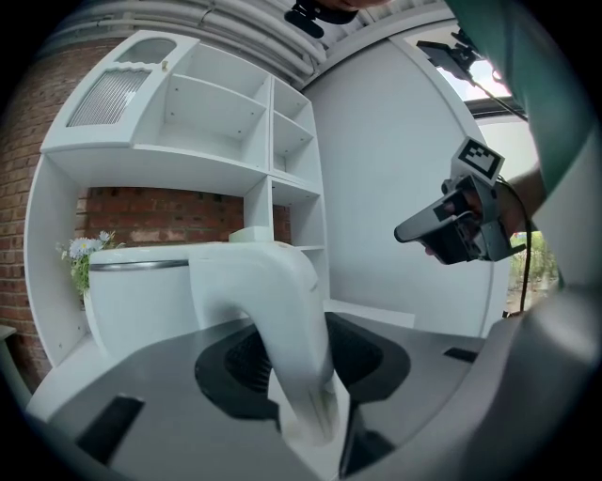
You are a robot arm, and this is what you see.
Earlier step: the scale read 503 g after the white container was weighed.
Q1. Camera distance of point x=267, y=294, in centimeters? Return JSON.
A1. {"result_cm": 7.4}

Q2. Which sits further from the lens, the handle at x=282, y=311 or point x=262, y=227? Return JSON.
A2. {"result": "point x=262, y=227"}

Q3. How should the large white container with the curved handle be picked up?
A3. By its handle, keeping it upright

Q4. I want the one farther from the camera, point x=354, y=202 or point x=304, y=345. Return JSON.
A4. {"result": "point x=354, y=202"}

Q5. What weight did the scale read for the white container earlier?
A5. The scale read 503 g.

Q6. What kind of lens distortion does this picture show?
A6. The picture has strong fisheye distortion, with curved lines and dark corners.

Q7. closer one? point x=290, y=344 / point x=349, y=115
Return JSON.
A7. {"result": "point x=290, y=344"}

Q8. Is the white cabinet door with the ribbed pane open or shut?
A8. The cabinet door is open.

